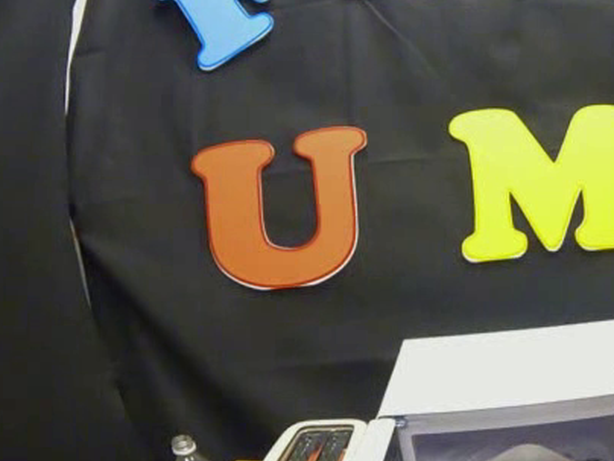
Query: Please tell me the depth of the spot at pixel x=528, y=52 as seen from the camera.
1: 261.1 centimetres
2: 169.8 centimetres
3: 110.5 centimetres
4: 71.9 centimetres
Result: 4
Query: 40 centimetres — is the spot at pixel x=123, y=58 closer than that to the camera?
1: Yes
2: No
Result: 2
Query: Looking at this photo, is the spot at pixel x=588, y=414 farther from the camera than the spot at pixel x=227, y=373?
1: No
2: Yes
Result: 1
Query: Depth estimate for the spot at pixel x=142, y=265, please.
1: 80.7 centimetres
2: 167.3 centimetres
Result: 1
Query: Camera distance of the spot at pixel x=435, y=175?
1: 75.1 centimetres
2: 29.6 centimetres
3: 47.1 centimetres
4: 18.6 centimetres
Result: 1
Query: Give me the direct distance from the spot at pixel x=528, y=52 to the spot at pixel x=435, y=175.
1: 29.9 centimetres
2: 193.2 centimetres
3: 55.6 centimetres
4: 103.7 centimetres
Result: 1
